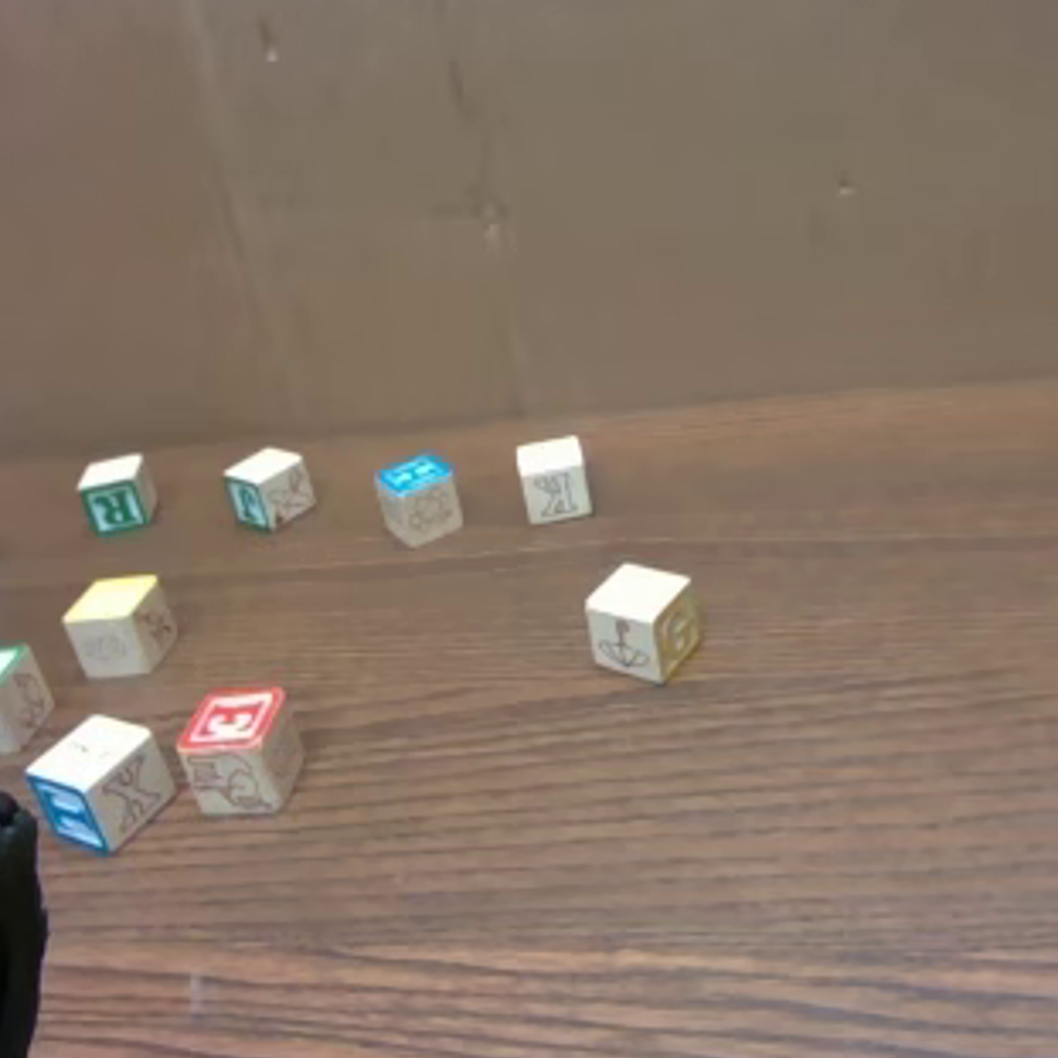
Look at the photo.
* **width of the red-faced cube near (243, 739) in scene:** 38 mm.
